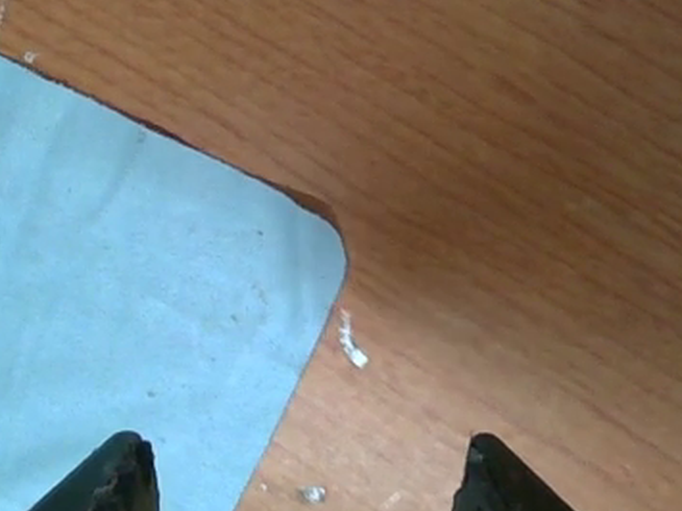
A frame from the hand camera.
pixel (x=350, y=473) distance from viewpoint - 5.7 inches
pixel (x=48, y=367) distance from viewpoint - 5.9 inches
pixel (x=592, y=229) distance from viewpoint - 5.0 inches
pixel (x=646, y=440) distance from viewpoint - 5.3 inches
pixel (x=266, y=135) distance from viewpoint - 5.2 inches
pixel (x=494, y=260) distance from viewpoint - 5.2 inches
